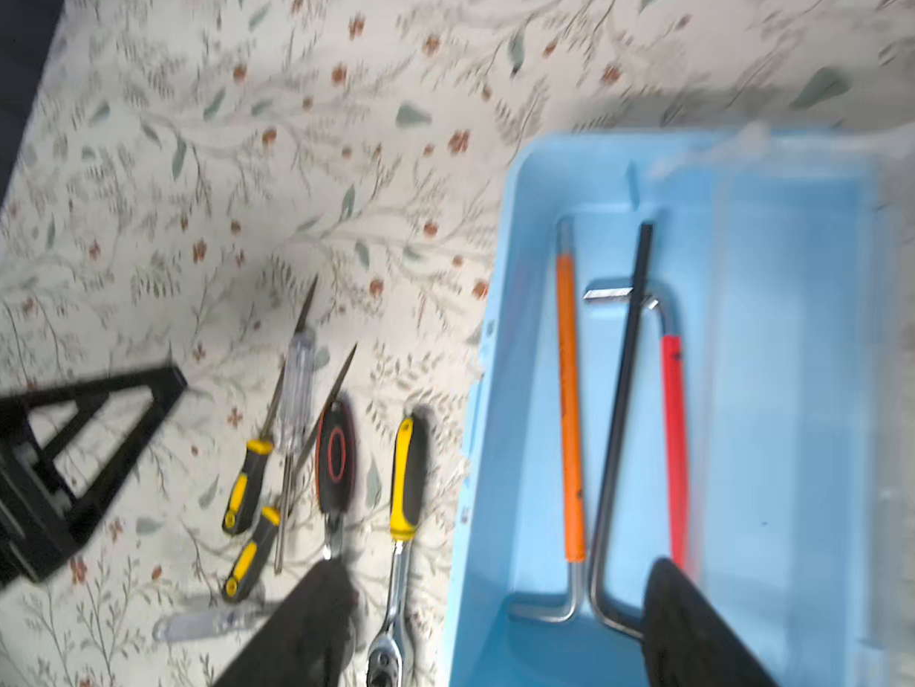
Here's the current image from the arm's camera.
Question: Tell me if the gripper is on the right or left side of the yellow ratchet at column 402, row 508 as shown in the photo.
Answer: Right

Question: Moving the yellow ratchet at column 402, row 508 horizontally to reach the orange hex key at column 572, row 422: right or left?
Answer: Right

Question: Looking at this image, if the gripper moves 3 inches forward, will the fingertips travel beyond the yellow ratchet at column 402, row 508? True or false?
Answer: False

Question: Does forward motion of 4 inches put the gripper's fingertips on the far side of the point level with the orange hex key at column 572, row 422? True or false?
Answer: False

